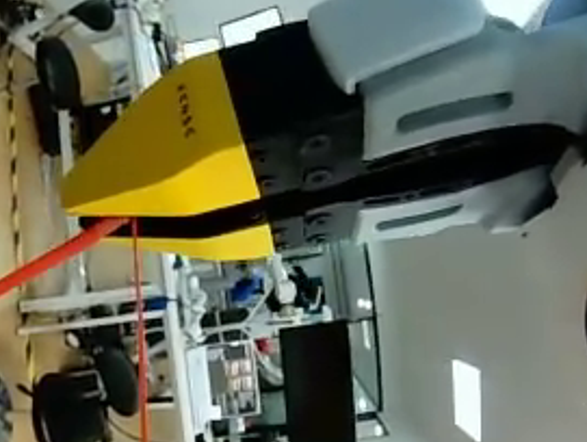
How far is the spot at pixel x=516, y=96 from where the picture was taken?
0.087 m

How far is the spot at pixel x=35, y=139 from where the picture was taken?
2.214 m

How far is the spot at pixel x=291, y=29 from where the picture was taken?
0.088 m

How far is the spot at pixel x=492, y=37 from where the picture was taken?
0.085 m

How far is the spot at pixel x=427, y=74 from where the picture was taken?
0.078 m

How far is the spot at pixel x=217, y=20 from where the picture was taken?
3.554 m

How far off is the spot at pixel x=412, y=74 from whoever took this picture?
0.078 m

